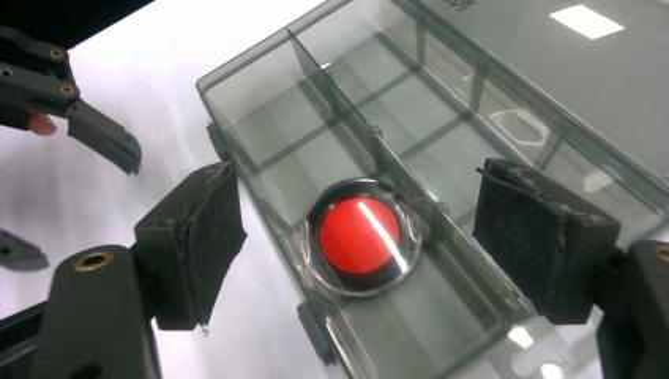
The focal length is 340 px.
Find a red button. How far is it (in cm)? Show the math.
Position in the image: (358, 237)
Edges: (321, 235), (398, 235)
Apparent size = 398 − 321 = 77 px
Actual size ≈ 3.9 cm
Depth = focal length × actual size ÷ apparent size = 340 × 3.9 ÷ 77 = 17.2 cm
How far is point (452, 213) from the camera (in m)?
0.175
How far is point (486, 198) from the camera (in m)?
0.093
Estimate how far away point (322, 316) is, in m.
0.133
